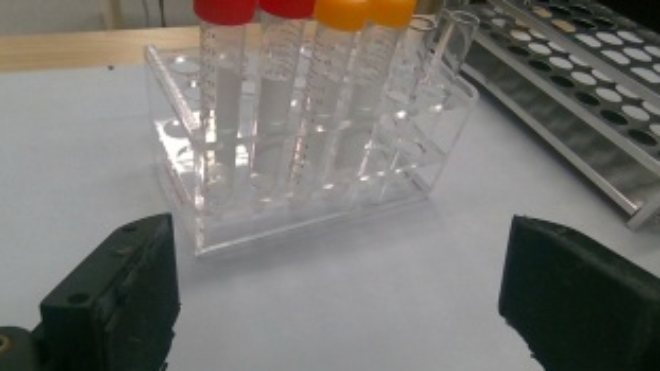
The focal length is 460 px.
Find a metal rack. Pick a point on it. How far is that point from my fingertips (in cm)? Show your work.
Where the fingertips would meet: pixel (333, 245), depth ≈ 11.2 cm
Metal rack: pixel (624, 100), depth ≈ 29.9 cm
Forward = object depth - fingertip depth = 29.9 - 11.2 = 18.7 cm
Right of the fingertips ≈ 20.8 cm
Down from the fingertips ≈ -9.2 cm
Total distance = √(forward² + right² + down²) = √(18.7² + 20.8² + (-9.2)²) = 29.4 cm
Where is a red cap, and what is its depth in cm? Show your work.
Position in the image: (234, 9)
Opposite edges: (194, 4), (255, 4)
Span in pixels = 255 - 194 = 61 px
Physical span ≈ 2.1 cm
Distance from the camera = focal length × physical span / span in pixels = 460 × 2.1 / 61 = 15.8 cm
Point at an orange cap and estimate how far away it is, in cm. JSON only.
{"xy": [353, 5], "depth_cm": 17.3}
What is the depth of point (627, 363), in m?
0.068
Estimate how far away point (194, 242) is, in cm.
23.5
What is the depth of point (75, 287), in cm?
6.9
